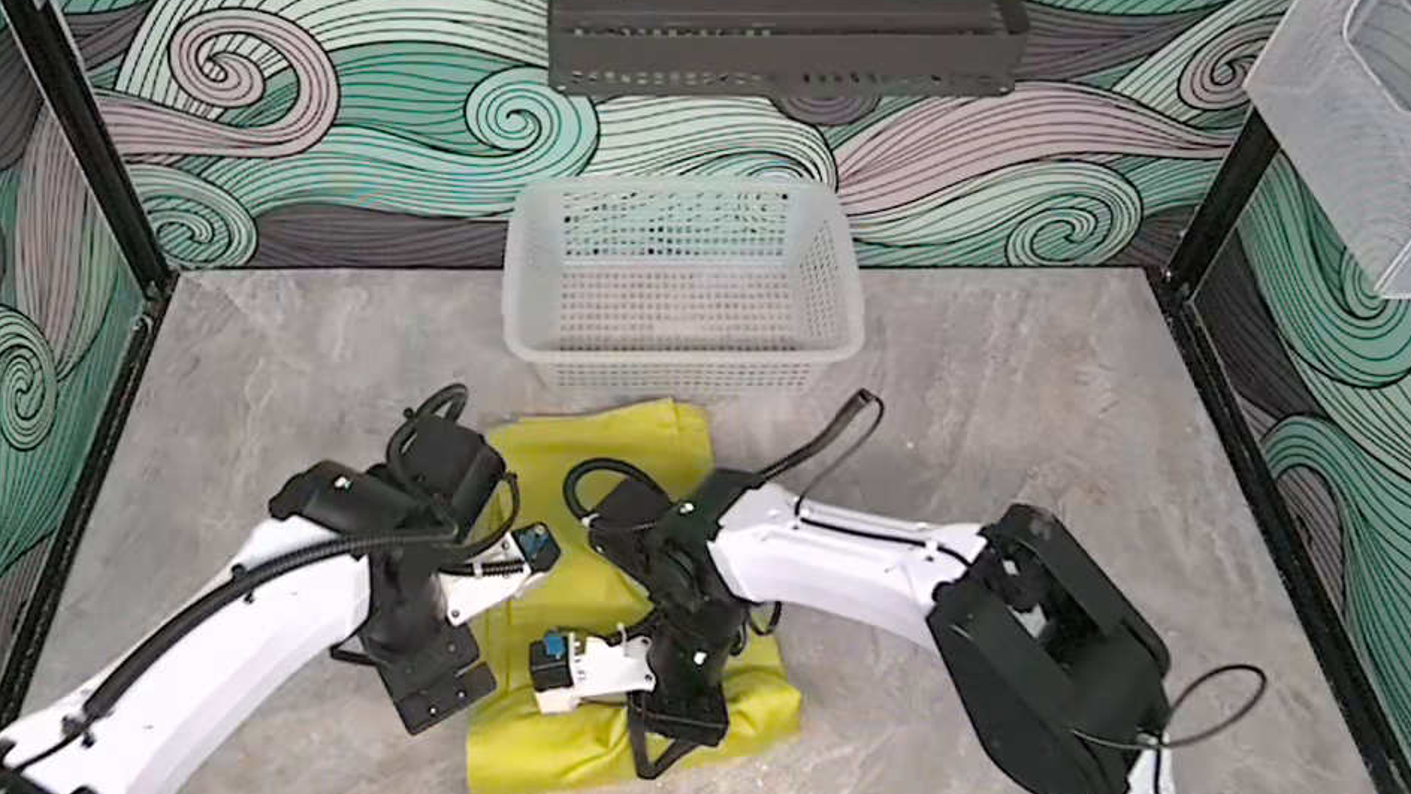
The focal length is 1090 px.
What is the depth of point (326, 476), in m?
0.605
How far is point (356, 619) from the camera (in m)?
0.566
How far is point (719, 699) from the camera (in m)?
0.812
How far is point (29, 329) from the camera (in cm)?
102.9
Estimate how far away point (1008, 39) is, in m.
0.931
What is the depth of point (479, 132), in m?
1.145
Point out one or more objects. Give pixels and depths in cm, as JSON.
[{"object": "white plastic mesh basket", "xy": [742, 280], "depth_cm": 121.5}]
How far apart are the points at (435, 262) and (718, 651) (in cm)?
64.0
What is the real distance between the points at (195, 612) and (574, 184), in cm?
76.6
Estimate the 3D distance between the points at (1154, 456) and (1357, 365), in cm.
19.2
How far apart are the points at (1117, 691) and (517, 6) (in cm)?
77.7
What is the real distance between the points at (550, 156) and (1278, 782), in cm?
87.1
